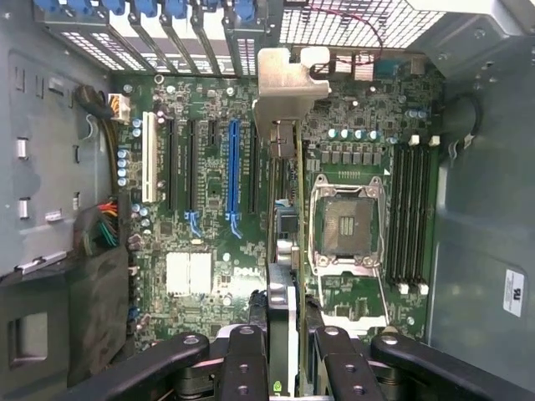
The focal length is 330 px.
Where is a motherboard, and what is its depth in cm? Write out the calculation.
Position in the image: (196, 177)
Endpoints: (132, 211), (433, 198)
Size in pixels = √((433 - 132)² + (211 - 198)²) = 301 px
Physical size ≈ 30.3 cm
Distance = focal length · physical size / size in pixels = 330 · 30.3 / 301 = 33.2 cm
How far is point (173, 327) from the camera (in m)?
0.34
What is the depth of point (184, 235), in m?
0.33
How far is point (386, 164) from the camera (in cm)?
33.0
